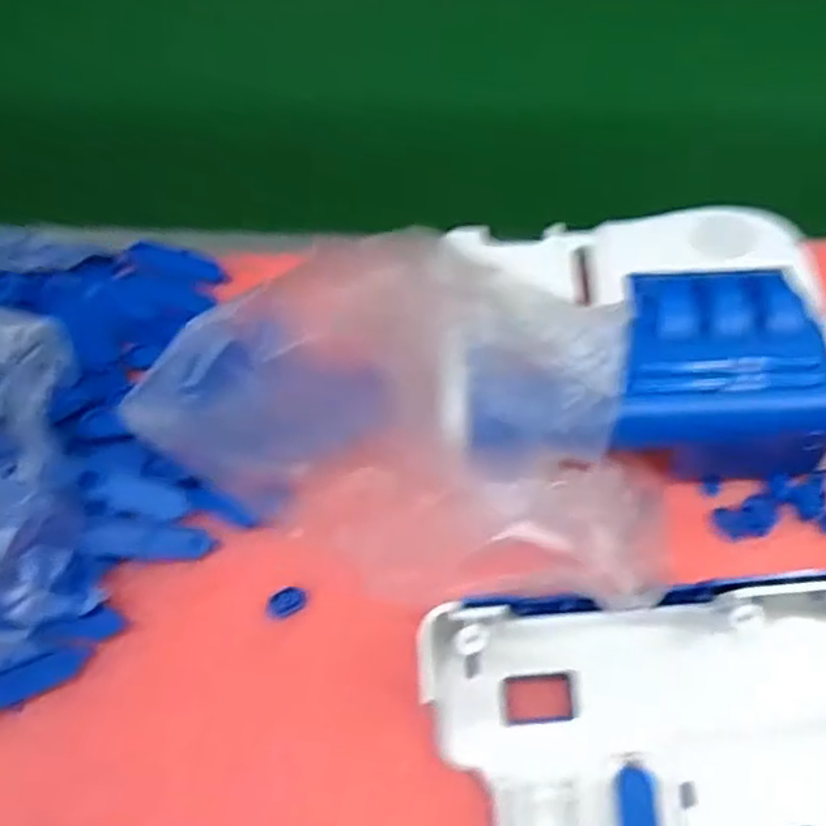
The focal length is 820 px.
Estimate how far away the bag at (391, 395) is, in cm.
32.9
